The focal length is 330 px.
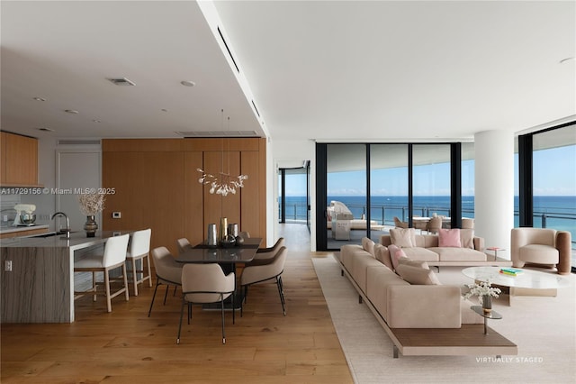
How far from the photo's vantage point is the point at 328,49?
9.98 feet

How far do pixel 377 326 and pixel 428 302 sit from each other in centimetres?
94

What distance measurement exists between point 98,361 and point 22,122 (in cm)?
422

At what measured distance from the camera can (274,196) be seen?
8.38 meters

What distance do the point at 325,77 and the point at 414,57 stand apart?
984mm

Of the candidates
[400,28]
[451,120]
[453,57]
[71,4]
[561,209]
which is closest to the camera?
[71,4]

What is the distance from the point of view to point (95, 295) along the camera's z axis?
4730mm

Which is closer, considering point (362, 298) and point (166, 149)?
point (362, 298)

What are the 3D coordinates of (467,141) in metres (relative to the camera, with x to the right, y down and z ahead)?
(4.46, -1.24, 8.24)

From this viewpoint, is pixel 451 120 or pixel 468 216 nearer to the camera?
pixel 451 120

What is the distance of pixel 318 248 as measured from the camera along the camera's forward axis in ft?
27.4

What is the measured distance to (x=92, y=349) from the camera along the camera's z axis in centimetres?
316

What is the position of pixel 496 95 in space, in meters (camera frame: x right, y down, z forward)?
(2.85, -1.32, 4.54)

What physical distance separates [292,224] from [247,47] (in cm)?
1118

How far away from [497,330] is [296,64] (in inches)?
137

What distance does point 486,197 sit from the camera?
706cm

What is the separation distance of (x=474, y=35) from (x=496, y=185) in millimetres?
5162

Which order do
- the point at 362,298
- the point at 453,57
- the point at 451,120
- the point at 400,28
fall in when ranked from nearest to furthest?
1. the point at 400,28
2. the point at 453,57
3. the point at 362,298
4. the point at 451,120

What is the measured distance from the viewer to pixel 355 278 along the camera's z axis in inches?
176

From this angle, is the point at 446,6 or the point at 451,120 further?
the point at 451,120

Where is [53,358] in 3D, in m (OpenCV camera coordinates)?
(-2.12, 1.50, 3.00)

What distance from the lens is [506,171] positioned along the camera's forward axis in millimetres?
6918

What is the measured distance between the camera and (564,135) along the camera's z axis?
6828mm
